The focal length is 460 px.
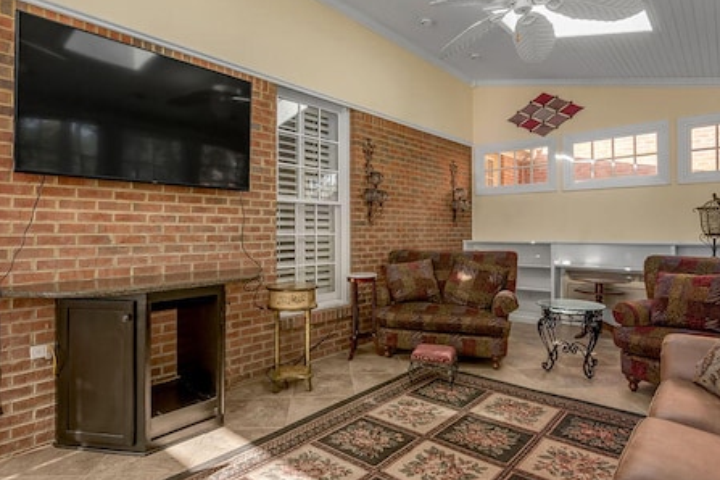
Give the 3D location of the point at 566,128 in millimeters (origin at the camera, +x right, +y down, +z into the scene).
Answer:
(2601, -1423, 5848)

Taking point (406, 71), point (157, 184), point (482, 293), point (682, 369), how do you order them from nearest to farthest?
point (682, 369), point (157, 184), point (482, 293), point (406, 71)

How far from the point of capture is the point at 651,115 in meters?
5.35

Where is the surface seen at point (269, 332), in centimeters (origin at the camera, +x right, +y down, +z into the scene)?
(-75, 77, 377)

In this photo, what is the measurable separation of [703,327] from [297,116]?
352cm

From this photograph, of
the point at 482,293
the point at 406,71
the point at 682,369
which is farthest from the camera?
the point at 406,71

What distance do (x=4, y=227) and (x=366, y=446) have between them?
2.25m

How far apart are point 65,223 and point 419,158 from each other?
3.95 meters

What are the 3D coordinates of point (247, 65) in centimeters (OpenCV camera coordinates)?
(-89, -137, 351)

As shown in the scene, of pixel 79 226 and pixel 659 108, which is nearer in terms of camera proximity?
pixel 79 226

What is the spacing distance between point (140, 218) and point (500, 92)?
514cm

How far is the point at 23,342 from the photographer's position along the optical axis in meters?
2.41

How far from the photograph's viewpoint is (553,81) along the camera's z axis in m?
5.85

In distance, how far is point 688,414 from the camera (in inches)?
72.4

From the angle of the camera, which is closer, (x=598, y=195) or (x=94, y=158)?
(x=94, y=158)

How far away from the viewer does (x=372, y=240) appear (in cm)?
487

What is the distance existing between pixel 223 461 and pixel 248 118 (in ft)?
7.77

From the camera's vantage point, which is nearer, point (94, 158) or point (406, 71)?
point (94, 158)

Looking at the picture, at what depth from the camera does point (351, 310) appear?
4351 millimetres

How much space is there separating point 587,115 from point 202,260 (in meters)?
4.95

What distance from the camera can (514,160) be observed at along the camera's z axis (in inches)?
249

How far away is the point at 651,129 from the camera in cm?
534

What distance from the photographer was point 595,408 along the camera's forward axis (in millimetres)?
3081
